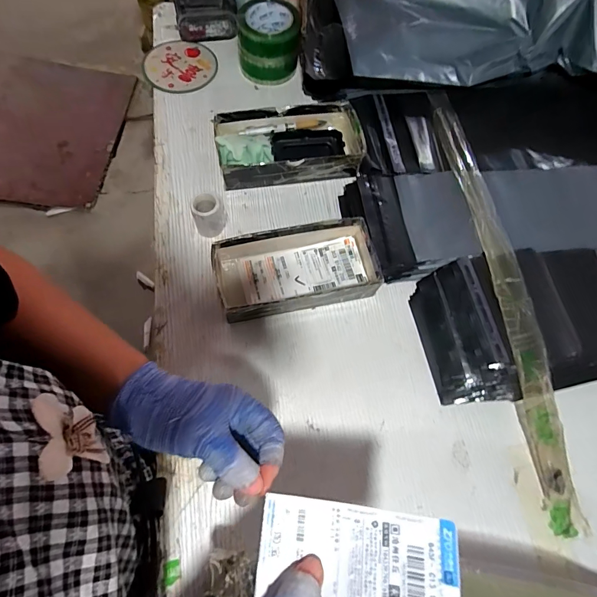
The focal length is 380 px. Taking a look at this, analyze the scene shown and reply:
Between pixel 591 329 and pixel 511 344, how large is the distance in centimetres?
13.1

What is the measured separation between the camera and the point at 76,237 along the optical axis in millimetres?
1435

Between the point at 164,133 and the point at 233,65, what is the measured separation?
7.94 inches

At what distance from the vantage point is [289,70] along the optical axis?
2.239 ft

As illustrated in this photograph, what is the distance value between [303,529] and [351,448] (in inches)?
8.18

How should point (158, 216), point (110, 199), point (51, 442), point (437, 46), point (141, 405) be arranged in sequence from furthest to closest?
point (110, 199) → point (437, 46) → point (158, 216) → point (141, 405) → point (51, 442)

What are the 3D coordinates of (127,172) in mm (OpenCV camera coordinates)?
(-689, -506, 1505)

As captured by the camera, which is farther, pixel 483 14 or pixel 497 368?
pixel 483 14

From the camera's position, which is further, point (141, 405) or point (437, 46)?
point (437, 46)

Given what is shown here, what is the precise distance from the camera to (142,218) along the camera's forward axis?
4.736 ft

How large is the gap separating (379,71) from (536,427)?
1.895ft

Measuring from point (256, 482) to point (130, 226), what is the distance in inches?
53.79

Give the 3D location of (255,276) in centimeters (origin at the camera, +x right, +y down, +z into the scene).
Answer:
(-6.2, -3.2, 54.2)

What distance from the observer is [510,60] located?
26.21 inches

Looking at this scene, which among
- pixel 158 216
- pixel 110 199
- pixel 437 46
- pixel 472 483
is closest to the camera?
pixel 472 483

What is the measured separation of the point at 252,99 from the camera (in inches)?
26.76

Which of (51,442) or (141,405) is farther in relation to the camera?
(141,405)

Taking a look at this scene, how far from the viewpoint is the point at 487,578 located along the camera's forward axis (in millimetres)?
375

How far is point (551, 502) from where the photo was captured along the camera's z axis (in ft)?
1.546

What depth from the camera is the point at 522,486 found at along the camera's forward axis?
0.480 m

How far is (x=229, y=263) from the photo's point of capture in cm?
54.7

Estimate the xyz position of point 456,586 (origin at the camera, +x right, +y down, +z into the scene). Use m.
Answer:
(0.098, 0.179, 0.249)

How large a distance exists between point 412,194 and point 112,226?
1.237m
